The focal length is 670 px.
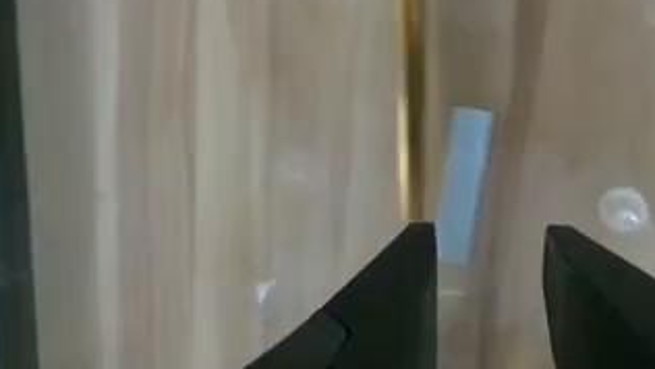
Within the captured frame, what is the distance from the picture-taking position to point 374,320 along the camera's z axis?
73mm

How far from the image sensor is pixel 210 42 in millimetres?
177

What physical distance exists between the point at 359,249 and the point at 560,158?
0.059 m

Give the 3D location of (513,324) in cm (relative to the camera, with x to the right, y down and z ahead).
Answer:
(4.9, 3.7, 17.4)

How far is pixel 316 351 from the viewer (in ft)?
0.217

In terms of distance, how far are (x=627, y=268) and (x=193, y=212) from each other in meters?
0.135

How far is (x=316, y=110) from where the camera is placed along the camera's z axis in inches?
6.82

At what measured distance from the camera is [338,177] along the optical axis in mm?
177

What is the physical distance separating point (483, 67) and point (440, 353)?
0.260 ft

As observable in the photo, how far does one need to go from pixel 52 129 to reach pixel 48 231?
3.2cm

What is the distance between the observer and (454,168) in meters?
0.165

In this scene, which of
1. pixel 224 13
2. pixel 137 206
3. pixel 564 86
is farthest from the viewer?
pixel 137 206

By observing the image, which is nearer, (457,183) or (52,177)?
(457,183)

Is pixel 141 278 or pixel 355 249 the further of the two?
pixel 141 278

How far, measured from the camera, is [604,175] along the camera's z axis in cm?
15.4

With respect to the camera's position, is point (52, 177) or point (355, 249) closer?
point (355, 249)

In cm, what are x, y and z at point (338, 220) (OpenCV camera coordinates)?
(0.4, 0.9, 18.1)

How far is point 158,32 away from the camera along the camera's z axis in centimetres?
18.1

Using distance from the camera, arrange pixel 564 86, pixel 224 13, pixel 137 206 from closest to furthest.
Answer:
pixel 564 86
pixel 224 13
pixel 137 206

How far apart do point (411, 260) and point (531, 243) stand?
0.086m

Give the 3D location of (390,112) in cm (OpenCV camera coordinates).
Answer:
(1.6, -1.8, 16.6)

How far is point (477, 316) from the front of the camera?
177 mm

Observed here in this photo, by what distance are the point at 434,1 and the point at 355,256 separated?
0.232 ft
